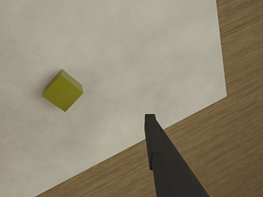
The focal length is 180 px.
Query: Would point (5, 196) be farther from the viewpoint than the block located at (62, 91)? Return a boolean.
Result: true
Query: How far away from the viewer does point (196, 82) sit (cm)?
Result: 19.6 cm
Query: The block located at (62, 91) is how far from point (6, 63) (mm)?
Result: 47 mm
